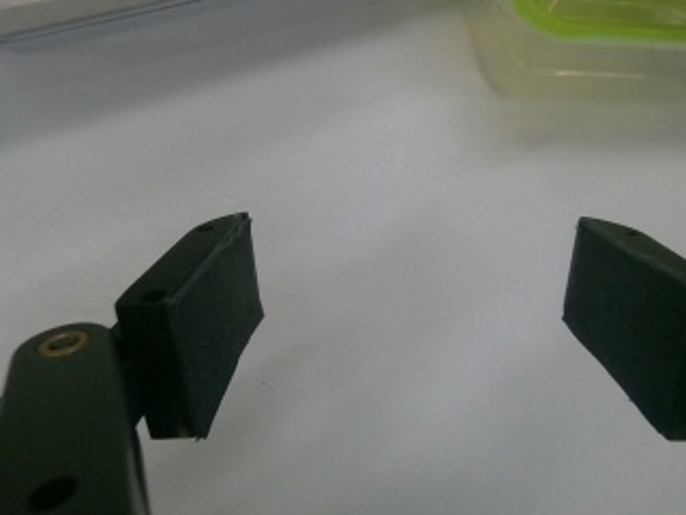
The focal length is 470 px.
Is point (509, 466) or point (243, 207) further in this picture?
point (243, 207)

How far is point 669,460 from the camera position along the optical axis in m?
0.152

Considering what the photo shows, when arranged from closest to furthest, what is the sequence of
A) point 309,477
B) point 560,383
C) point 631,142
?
point 309,477 < point 560,383 < point 631,142

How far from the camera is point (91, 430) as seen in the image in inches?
2.26

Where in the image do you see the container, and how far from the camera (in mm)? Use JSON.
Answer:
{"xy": [635, 41], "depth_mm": 185}

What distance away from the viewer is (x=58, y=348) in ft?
0.246

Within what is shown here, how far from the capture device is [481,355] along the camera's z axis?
159mm

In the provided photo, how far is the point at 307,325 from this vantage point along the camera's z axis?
15.5 centimetres

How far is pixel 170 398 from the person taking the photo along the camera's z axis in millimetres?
77

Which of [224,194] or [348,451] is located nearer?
[348,451]

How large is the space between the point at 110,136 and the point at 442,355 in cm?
14.2

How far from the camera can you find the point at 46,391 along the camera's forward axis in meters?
0.064

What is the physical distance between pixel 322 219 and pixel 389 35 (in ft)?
0.351

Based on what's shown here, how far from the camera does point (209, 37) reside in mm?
201

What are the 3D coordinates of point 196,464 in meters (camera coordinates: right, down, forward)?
(-0.041, 0.058, 0.134)

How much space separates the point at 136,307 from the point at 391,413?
0.317ft

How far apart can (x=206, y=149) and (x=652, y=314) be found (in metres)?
0.154

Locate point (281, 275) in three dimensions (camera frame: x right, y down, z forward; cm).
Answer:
(-2.0, 0.6, 16.1)
